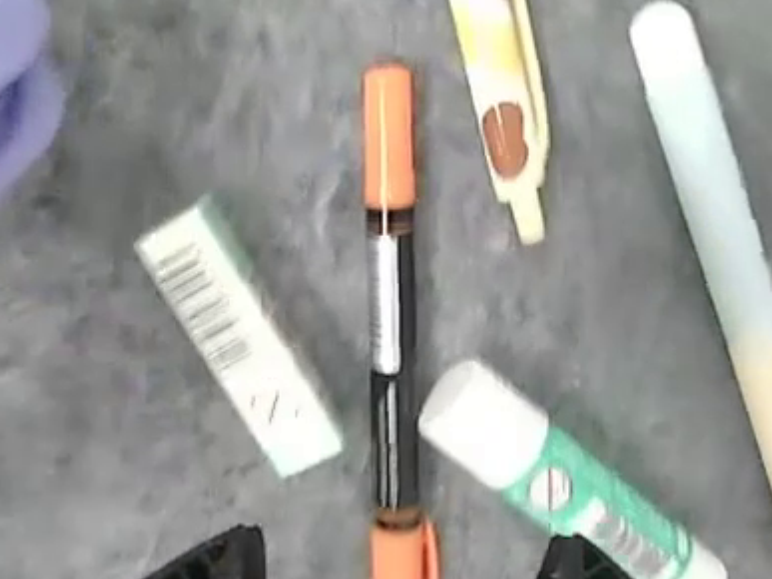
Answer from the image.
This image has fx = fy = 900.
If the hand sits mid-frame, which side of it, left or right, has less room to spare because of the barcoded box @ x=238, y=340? Left
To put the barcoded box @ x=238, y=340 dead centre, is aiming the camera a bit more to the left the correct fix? Yes
